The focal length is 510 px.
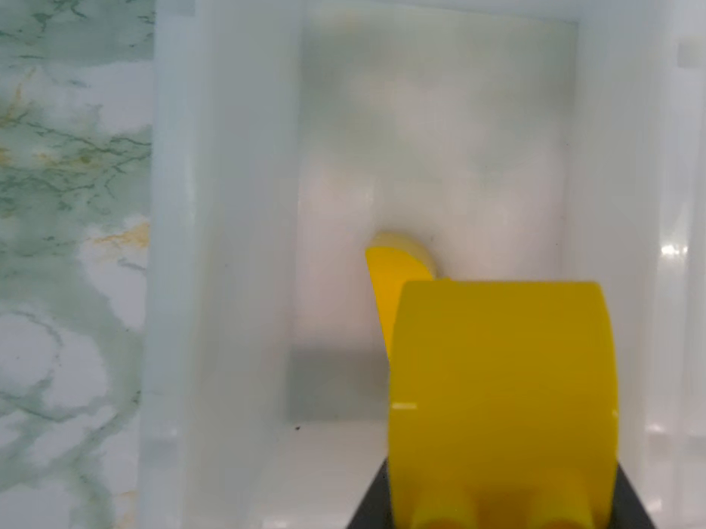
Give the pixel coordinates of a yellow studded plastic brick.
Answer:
[501,379]

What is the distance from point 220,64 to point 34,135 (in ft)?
0.381

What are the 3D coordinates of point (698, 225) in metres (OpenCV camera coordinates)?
(0.081, -0.008, 0.104)

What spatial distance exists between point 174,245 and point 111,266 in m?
0.098

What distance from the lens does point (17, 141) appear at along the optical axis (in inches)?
8.13

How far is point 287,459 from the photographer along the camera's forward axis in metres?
0.187

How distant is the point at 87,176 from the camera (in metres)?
0.205

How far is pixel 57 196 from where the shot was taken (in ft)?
0.683

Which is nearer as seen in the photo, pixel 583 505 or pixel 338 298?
pixel 583 505

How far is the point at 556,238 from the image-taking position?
182 millimetres

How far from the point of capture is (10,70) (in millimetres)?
203

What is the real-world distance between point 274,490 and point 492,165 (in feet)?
0.395

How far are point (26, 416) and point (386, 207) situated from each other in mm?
141

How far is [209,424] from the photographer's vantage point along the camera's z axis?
0.134 m

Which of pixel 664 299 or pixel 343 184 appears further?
pixel 343 184

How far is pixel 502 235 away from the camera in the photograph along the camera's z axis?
18.5 centimetres

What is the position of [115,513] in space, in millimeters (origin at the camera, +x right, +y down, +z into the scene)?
(-78, 80, 226)

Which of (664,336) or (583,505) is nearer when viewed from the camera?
(583,505)
